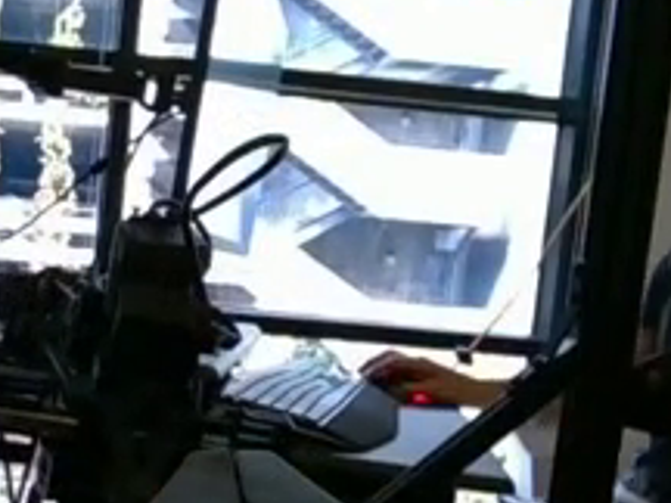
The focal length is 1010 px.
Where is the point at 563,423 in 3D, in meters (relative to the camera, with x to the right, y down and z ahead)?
(0.160, 0.128, 0.783)

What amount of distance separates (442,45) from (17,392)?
321.3 centimetres

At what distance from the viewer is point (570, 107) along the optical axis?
3740mm

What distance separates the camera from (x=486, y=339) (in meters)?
3.673

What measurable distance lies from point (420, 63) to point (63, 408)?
316.5cm

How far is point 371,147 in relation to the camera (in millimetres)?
3612

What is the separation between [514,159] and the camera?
372.0cm

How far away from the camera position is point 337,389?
1.378m

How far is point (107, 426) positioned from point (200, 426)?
5.5cm

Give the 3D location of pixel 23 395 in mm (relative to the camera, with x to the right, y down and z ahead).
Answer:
(-182, 84, 564)

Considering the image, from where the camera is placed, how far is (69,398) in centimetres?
56.9

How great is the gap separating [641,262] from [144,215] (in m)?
0.360

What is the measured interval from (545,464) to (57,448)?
1.344 ft

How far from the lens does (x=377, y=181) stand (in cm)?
361.9

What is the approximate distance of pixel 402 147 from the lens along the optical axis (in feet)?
11.928

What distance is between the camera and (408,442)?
121.4 cm

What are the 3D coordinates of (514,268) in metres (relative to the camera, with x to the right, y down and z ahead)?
(0.588, 0.067, 3.724)
